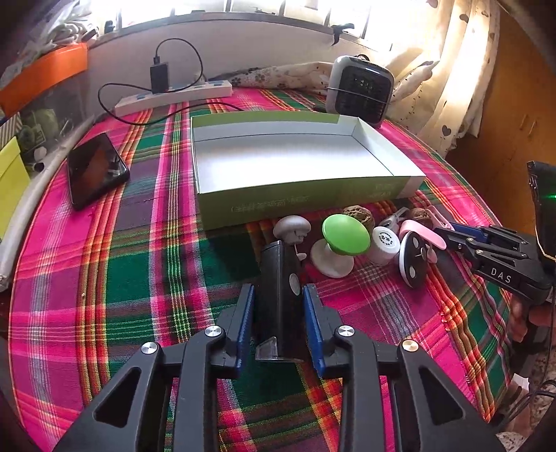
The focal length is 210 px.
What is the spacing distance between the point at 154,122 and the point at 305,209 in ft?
0.944

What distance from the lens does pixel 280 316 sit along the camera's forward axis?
3.82 inches

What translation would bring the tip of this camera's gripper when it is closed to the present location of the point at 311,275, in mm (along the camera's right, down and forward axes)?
(23, -8, 12)

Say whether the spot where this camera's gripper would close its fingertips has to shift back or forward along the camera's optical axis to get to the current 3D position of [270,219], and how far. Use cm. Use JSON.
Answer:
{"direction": "forward", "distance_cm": 3.7}

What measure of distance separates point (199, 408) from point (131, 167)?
24.3 cm

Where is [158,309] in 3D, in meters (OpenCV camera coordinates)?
(-0.074, 0.045, 0.112)

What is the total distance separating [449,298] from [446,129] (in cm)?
91.6

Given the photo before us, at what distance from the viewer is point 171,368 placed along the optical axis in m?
0.060

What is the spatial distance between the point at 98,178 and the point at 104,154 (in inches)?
2.13

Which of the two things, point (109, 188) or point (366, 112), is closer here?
point (109, 188)

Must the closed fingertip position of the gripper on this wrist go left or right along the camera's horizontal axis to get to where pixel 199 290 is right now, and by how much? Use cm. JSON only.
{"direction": "left", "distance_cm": 4.9}

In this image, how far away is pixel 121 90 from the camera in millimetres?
332

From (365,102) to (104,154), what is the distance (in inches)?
16.30

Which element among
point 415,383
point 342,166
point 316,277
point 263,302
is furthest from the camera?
point 342,166

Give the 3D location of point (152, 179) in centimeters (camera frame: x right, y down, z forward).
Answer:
(-12.6, -5.6, 18.2)

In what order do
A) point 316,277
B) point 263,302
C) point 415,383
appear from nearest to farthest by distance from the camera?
point 415,383 → point 263,302 → point 316,277

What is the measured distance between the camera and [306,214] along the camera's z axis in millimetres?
176

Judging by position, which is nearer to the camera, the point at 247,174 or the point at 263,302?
the point at 263,302

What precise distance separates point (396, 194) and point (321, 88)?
17.19 inches

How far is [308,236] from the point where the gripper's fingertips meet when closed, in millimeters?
53

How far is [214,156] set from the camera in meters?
0.212

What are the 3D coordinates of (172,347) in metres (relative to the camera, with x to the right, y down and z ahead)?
(-0.042, 0.044, 0.069)

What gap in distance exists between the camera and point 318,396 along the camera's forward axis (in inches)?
3.70

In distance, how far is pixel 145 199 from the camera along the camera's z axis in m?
0.165

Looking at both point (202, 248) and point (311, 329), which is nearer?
point (311, 329)

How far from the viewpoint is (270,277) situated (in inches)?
4.41

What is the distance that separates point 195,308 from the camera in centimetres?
11.7
